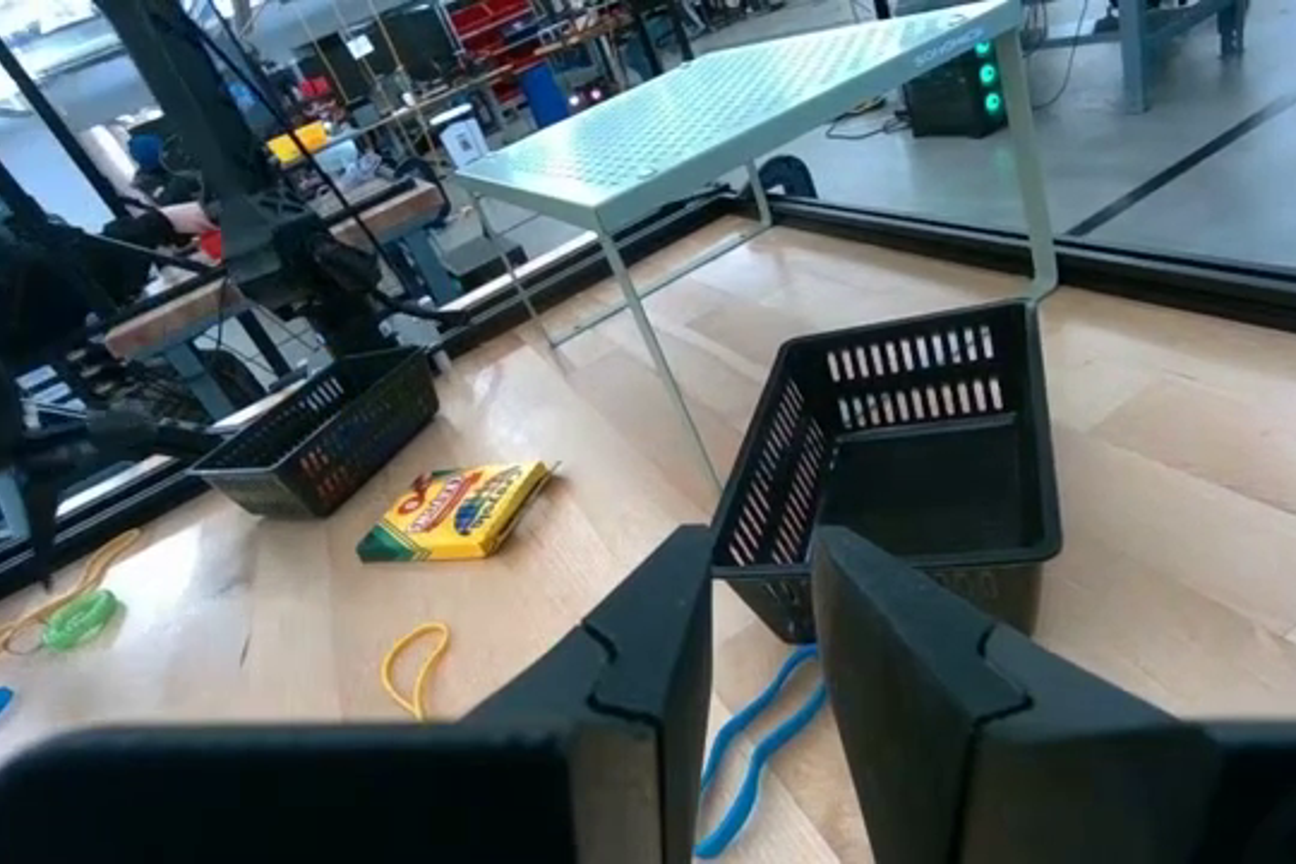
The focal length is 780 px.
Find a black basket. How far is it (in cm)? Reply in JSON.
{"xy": [896, 452], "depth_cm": 35.8}
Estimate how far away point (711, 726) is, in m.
0.27
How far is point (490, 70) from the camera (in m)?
3.65
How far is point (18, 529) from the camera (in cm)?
44.3
